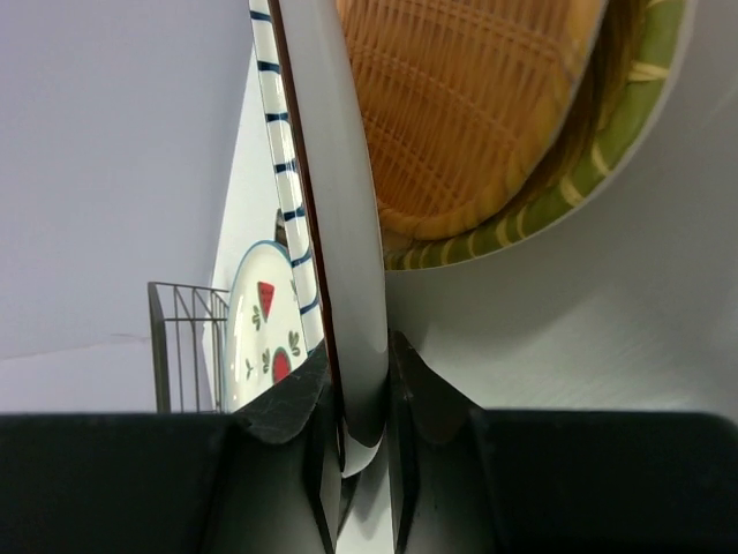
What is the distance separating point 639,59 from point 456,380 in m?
0.154

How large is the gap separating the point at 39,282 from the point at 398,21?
832 millimetres

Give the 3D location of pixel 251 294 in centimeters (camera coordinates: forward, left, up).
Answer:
(39.8, 9.9, -1.7)

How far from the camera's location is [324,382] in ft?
0.317

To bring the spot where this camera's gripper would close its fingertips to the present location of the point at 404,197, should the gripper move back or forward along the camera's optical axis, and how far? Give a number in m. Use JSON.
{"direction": "forward", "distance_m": 0.043}

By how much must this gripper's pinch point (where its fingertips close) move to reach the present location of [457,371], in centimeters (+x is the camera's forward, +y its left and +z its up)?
(6.4, -4.3, -2.4)

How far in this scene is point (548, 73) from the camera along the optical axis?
12.2 cm

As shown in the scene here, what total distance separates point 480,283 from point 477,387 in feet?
0.151

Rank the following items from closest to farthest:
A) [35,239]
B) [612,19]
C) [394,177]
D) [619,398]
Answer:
[612,19] < [619,398] < [394,177] < [35,239]

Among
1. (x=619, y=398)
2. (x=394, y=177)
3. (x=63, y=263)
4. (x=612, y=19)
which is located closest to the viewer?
(x=612, y=19)

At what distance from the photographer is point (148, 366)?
3.287 ft

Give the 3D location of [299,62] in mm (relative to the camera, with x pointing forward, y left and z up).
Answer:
(88, 13, 41)

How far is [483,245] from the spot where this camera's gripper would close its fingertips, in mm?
48

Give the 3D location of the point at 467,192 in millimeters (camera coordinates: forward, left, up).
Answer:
(155, -35, 28)

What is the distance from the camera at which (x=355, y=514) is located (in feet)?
1.078

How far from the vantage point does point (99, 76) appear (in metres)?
0.526

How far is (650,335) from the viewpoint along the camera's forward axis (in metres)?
0.132

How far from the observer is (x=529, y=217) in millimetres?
126

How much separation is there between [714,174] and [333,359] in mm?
108

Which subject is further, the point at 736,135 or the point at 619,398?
the point at 619,398

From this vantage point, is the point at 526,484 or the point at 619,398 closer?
the point at 526,484

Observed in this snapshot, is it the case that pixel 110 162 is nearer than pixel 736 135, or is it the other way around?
pixel 736 135

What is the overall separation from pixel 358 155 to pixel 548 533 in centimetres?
8.0

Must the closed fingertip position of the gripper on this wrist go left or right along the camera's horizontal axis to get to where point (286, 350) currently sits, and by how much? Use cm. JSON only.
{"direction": "left", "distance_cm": 5.8}

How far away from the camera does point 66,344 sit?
37.84 inches

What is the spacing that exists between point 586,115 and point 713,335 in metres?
0.067

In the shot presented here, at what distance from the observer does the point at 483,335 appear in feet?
0.642
